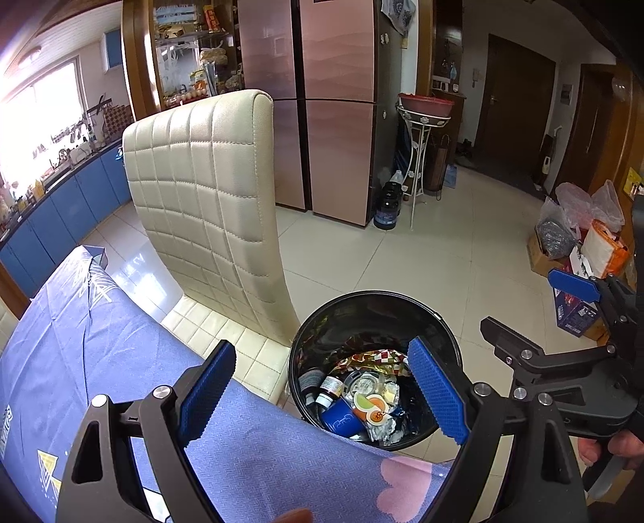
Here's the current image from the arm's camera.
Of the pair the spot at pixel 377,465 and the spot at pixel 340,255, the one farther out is the spot at pixel 340,255.
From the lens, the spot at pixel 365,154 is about 1186 mm away.
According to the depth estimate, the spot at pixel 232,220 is 306 mm from the camera.
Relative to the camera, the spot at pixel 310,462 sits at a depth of 150 mm.
